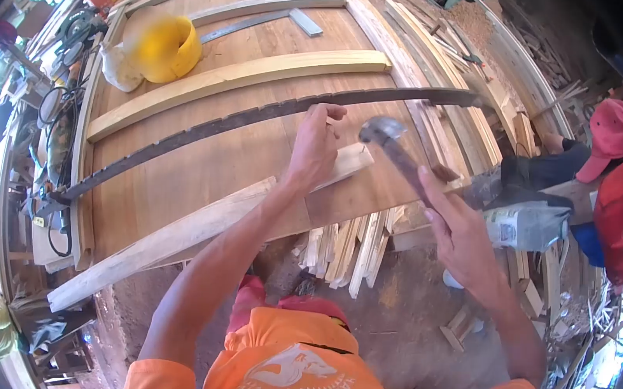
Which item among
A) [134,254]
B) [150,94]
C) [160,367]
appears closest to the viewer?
[160,367]

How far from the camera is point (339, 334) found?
0.465m

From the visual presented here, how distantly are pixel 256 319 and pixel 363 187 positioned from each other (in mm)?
353

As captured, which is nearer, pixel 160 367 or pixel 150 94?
pixel 160 367

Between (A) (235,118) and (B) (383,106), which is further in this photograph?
(B) (383,106)

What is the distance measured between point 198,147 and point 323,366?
0.453 meters

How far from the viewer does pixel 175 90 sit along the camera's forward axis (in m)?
0.403

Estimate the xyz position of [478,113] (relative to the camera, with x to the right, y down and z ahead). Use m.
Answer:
(1.150, -0.592, 1.287)

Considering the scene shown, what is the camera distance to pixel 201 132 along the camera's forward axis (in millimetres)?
354

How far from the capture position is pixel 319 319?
1.570ft

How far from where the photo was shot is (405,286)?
148.8 cm

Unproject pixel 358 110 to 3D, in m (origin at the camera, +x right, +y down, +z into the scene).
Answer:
(0.099, -0.176, 0.473)

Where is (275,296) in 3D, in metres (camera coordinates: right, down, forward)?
(-0.230, 0.648, 1.417)

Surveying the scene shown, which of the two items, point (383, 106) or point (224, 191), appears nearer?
point (224, 191)

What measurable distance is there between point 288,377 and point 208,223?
0.265m

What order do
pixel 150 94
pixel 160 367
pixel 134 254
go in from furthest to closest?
pixel 150 94, pixel 134 254, pixel 160 367

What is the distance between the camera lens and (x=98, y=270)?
29.9cm

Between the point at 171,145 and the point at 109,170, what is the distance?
13.2 centimetres

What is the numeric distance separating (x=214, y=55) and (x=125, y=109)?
0.792 feet

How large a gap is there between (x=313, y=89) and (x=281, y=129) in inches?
4.92

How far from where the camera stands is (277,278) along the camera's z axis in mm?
1415

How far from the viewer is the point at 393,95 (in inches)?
16.06

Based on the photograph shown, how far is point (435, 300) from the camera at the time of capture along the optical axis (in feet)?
4.843
